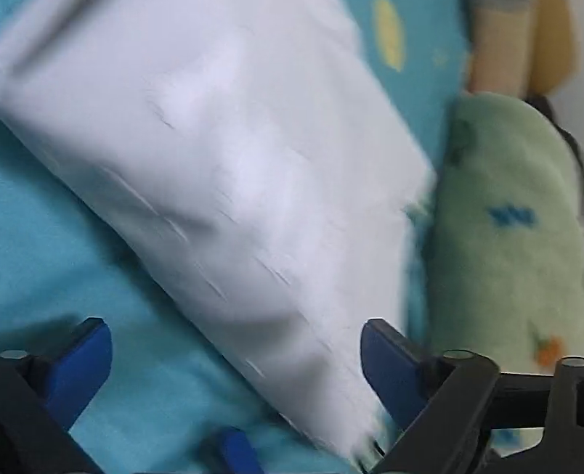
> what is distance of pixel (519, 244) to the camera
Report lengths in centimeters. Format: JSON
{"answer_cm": 57.1}
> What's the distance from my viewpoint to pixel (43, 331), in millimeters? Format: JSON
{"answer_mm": 158}
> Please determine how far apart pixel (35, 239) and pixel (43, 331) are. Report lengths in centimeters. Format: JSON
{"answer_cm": 3.0}
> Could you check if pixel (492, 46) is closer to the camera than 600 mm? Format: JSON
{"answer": false}
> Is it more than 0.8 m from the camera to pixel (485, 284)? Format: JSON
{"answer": false}
